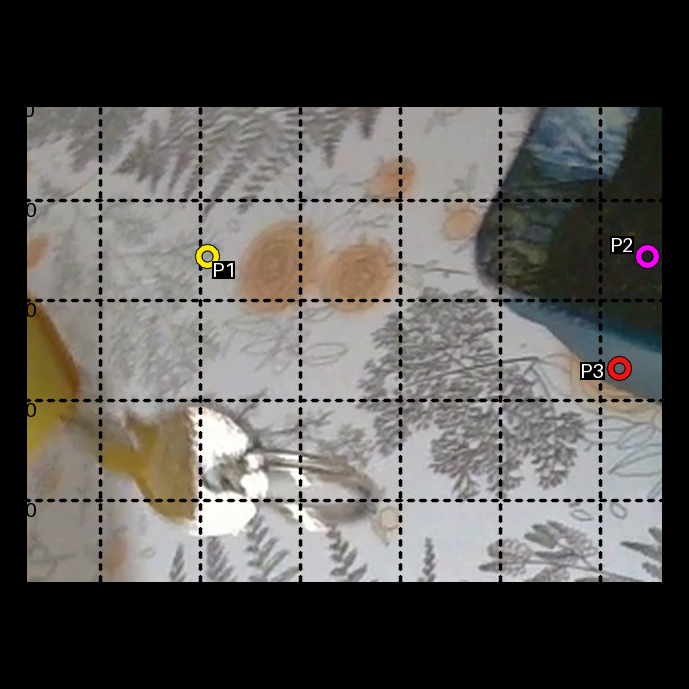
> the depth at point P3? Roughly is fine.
209 mm
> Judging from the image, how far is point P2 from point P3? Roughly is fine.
44 mm
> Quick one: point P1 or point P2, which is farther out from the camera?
point P1
